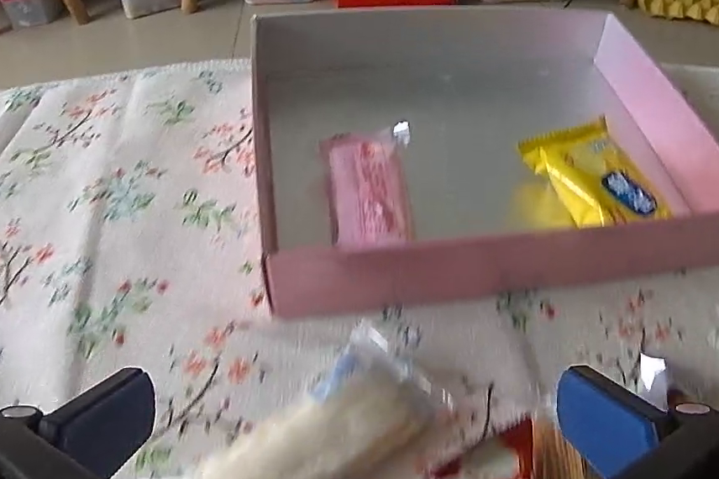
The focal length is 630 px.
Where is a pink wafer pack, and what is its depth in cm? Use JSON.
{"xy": [369, 202], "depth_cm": 28.7}
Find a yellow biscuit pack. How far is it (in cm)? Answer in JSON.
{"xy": [600, 181], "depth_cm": 31.2}
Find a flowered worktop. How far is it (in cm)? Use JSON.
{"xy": [25, 244], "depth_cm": 31.0}
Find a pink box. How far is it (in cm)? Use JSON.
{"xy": [495, 278], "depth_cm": 28.0}
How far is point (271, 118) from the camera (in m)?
0.37
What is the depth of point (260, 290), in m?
0.29
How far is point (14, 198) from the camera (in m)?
0.33
